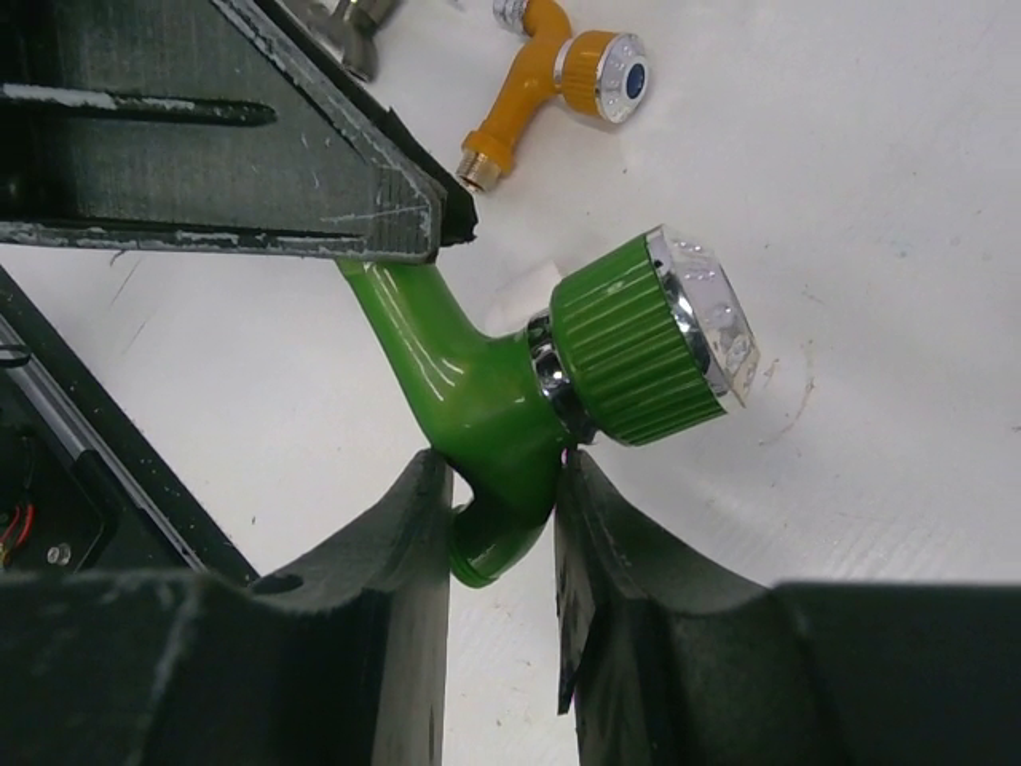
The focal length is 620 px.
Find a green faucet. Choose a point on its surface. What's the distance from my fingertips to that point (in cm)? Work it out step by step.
Where the fingertips would meet: at (506, 464), depth ≈ 14.9 cm
Green faucet: at (640, 351), depth ≈ 11.5 cm
Ahead = object depth − fingertip depth = 11.5 − 14.9 = -3.4 cm
Right of the fingertips ≈ 2.5 cm
Down from the fingertips ≈ -2.5 cm
Distance = √(ahead² + right² + down²) = √((-3.4)² + 2.5² + (-2.5)²) = 4.9 cm
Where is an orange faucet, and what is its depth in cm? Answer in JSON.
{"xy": [597, 71], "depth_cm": 27.6}
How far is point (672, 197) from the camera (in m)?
0.290
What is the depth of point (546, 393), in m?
0.125
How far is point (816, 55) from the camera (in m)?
0.278
